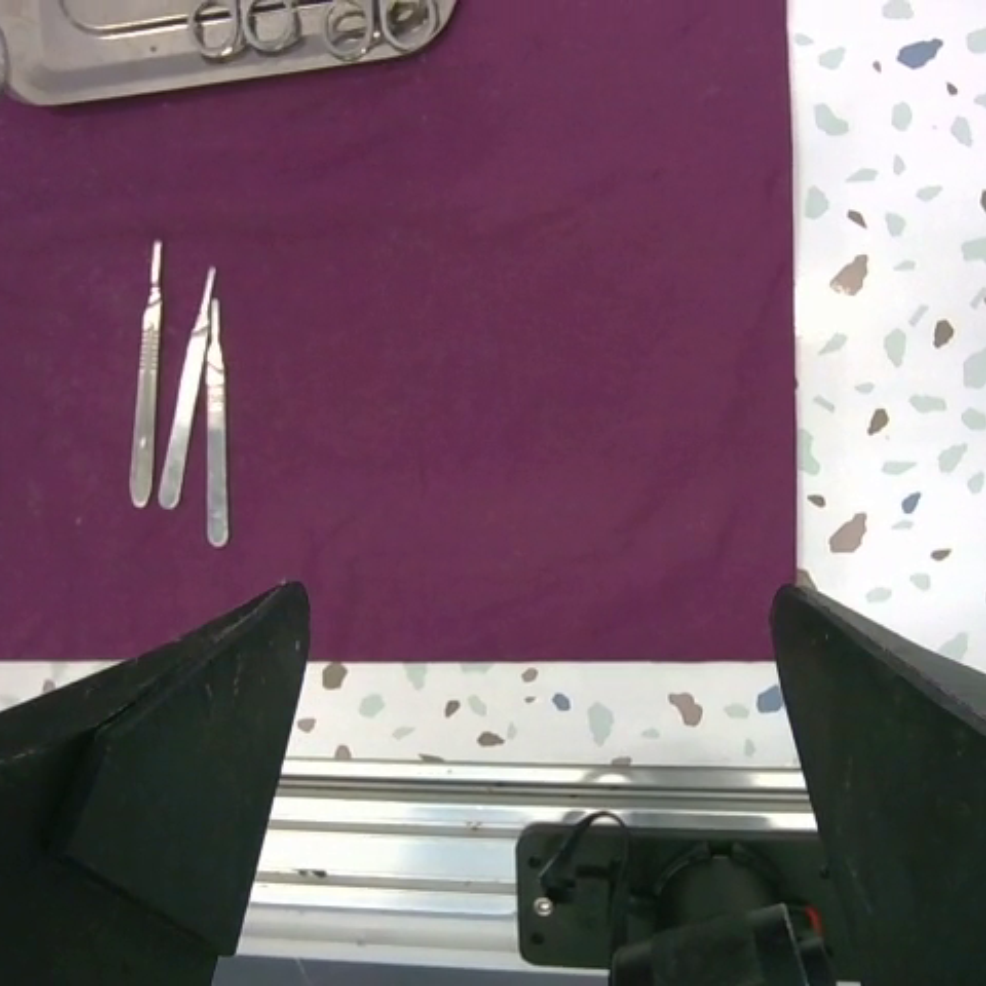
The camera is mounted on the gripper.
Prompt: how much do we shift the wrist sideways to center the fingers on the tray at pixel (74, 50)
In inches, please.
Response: left by 9.4in

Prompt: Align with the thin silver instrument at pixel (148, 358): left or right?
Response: left

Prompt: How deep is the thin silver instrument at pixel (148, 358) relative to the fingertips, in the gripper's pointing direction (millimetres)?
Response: ~241mm

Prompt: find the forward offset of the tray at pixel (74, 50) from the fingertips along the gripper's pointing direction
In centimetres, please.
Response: ~35.4cm

